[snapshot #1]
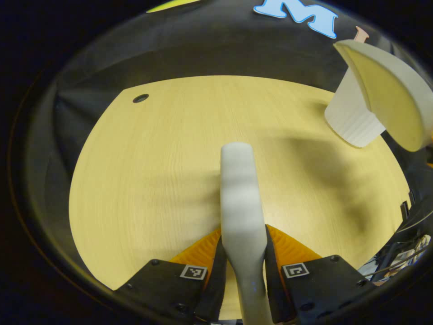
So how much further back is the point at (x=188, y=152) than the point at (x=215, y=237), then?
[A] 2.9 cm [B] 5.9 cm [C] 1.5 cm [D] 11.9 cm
[D] 11.9 cm
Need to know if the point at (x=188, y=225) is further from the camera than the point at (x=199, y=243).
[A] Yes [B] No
[A] Yes
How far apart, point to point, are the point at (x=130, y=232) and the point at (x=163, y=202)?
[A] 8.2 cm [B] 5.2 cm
[A] 8.2 cm
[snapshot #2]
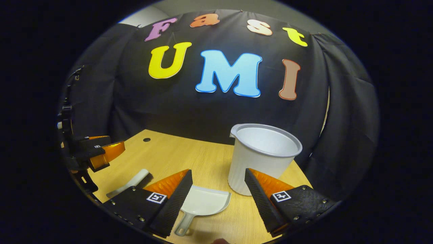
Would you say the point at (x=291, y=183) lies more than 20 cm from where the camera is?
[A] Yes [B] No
[A] Yes
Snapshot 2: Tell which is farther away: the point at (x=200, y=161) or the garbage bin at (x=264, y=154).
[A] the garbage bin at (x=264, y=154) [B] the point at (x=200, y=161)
[B] the point at (x=200, y=161)
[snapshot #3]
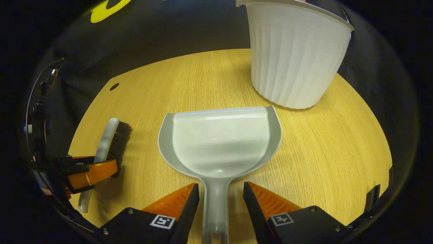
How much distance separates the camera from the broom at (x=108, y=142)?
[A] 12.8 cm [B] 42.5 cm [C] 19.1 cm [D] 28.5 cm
[C] 19.1 cm
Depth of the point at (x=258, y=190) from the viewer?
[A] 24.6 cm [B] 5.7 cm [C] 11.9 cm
[C] 11.9 cm
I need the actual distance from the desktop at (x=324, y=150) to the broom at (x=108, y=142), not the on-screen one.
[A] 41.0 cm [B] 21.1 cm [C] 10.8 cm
[A] 41.0 cm
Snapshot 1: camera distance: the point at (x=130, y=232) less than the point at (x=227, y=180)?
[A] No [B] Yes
[A] No
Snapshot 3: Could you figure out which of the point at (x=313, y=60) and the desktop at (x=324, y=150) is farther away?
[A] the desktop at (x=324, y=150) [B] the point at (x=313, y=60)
[A] the desktop at (x=324, y=150)
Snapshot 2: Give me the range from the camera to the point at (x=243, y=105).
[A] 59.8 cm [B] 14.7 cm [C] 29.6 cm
[A] 59.8 cm
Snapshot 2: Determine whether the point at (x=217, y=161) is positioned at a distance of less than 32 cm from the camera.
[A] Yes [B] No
[B] No
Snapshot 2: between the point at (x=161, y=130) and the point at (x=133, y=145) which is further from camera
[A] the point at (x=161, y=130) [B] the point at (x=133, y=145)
[A] the point at (x=161, y=130)
